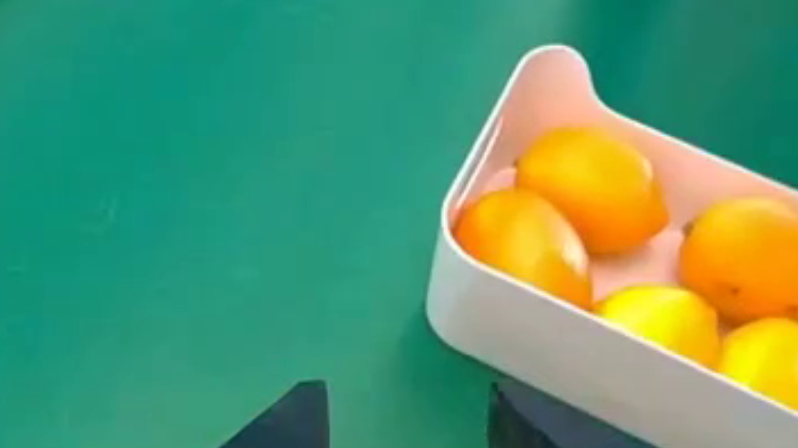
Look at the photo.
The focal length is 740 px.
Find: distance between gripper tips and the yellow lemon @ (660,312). 244 mm
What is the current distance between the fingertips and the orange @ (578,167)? 273 mm
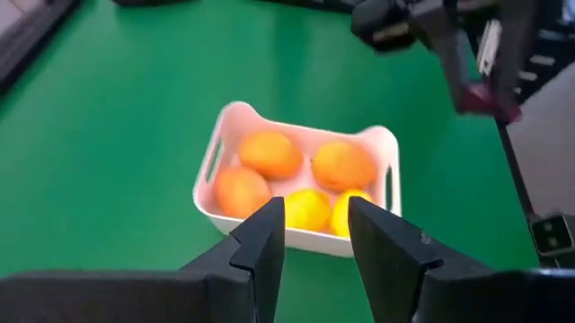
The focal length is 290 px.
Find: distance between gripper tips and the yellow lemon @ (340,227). 202 mm
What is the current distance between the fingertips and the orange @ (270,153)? 223 mm
